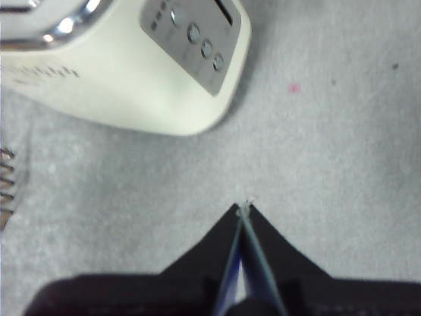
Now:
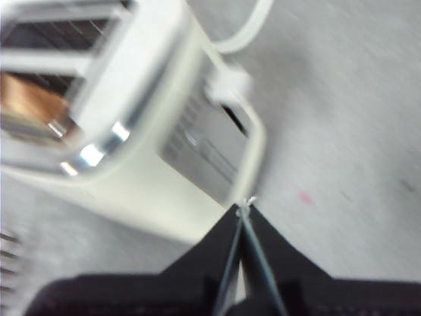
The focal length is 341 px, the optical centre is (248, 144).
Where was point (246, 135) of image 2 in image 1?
[230, 23]
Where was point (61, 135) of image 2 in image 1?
[35, 5]
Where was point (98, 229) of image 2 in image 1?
[91, 136]
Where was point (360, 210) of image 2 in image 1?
[348, 96]
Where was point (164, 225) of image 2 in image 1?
[153, 115]
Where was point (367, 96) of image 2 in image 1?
out of view
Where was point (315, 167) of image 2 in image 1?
[304, 60]
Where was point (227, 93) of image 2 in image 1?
out of view
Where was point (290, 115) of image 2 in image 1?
[279, 9]
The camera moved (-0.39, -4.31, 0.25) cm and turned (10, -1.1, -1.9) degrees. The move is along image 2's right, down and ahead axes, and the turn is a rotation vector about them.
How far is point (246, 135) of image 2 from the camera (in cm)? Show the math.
In image 1: (230, 23)
Lens distortion: small
Without the rotation = (230, 23) rotated by (-10, 1.1, 1.9) degrees = (240, 86)
Disparity in y = 86 − 135 = -49 px
Pixels from centre = 86 − 144 = -58 px
Depth = (focal length × move down − pixels from centre × move ahead) ÷ disparity = (341 × (-4.31) − (-58) × 0.25) ÷ (-49) = (-1469.71 − (-14.5)) ÷ (-49) = -1455.21 ÷ (-49) = 29.7 cm
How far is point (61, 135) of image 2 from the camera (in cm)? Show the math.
In image 1: (35, 5)
Lens distortion: small
Without the rotation = (35, 5) rotated by (-10, 1.1, 1.9) degrees = (59, 65)
Disparity in y = 65 − 135 = -70 px
Pixels from centre = 65 − 144 = -79 px
Depth = (focal length × move down − pixels from centre × move ahead) ÷ disparity = (341 × (-4.31) − (-79) × 0.25) ÷ (-70) = (-1469.71 − (-19.75)) ÷ (-70) = -1449.96 ÷ (-70) = 20.7 cm
